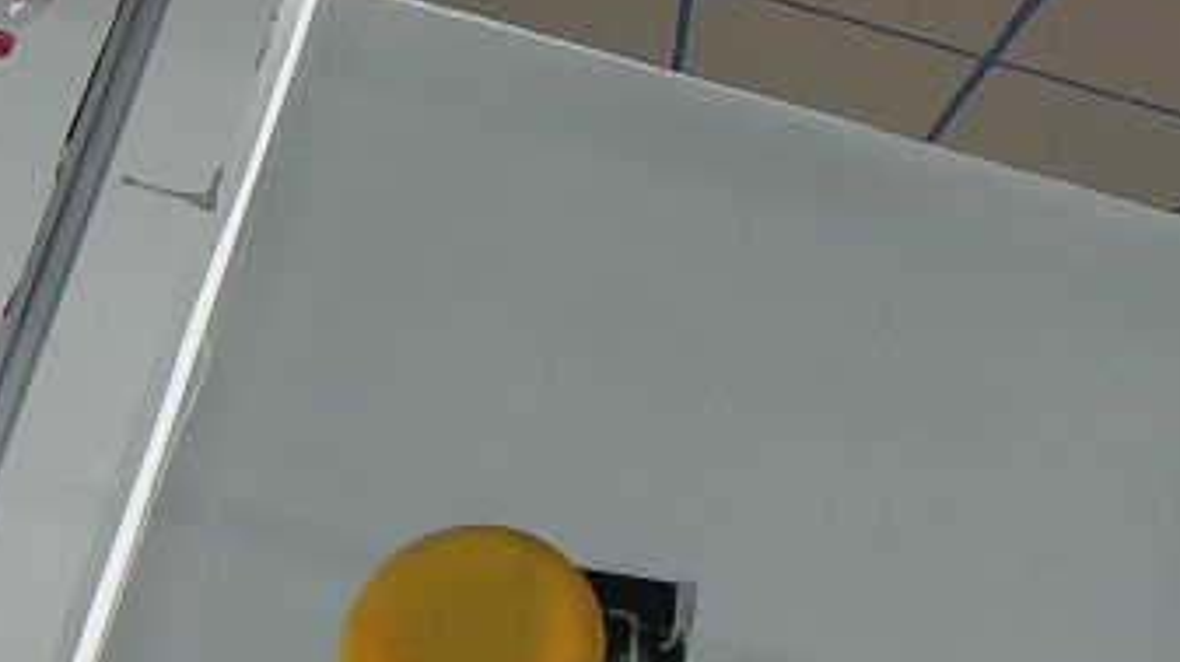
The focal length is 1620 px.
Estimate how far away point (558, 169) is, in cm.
248.9
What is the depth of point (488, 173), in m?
2.483
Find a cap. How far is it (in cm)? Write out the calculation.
Pixel: (477, 656)
Opposite edges: (337, 658), (607, 658)
Size in pixels = 607 − 337 = 270 px
Actual size ≈ 5.3 cm
Depth = focal length × actual size / size in pixels = 1620 × 5.3 / 270 = 31.8 cm
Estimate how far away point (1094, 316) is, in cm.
248.3
